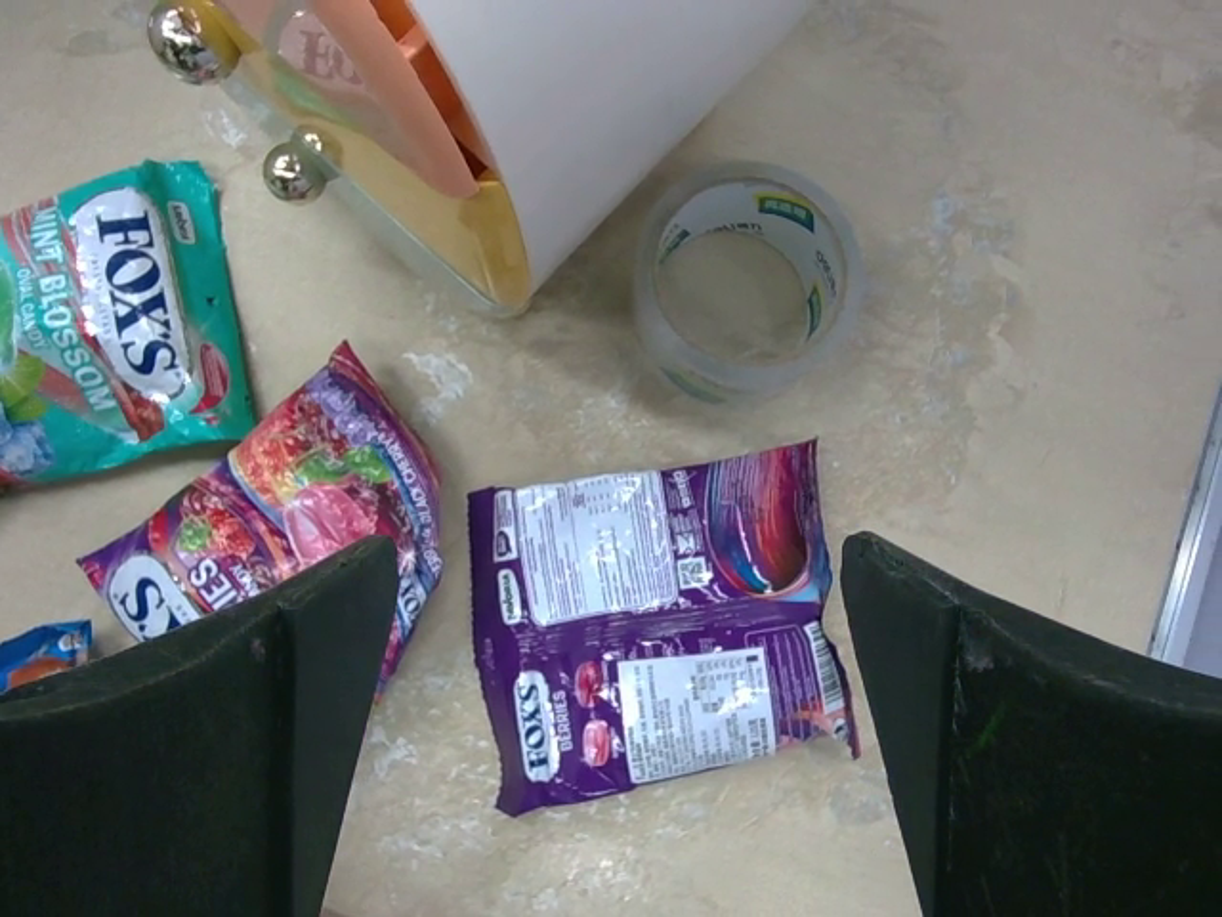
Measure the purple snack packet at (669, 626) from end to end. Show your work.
Actual size ≈ 14.6 cm
Opposite edges: (476, 655), (822, 604)
Apparent size = √((822 − 476)² + (655 − 604)²) = 350 px
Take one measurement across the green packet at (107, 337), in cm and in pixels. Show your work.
Actual size ≈ 12.0 cm
Opposite edges: (82, 185), (128, 461)
Apparent size = √((128 − 82)² + (461 − 185)²) = 280 px
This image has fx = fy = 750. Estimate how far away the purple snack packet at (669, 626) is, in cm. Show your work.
Distance = focal length × actual size ÷ apparent size = 750 × 14.6 ÷ 350 = 31.3 cm
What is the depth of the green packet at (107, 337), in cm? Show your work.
Distance = focal length × actual size ÷ apparent size = 750 × 12.0 ÷ 280 = 32.1 cm
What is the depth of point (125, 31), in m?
0.357
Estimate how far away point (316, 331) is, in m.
0.343
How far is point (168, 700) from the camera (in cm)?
7.5
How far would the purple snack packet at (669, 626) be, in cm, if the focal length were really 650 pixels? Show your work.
Distance = focal length × actual size ÷ apparent size = 650 × 14.6 ÷ 350 = 27.1 cm
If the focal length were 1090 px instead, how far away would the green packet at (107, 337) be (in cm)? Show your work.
Distance = focal length × actual size ÷ apparent size = 1090 × 12.0 ÷ 280 = 46.7 cm
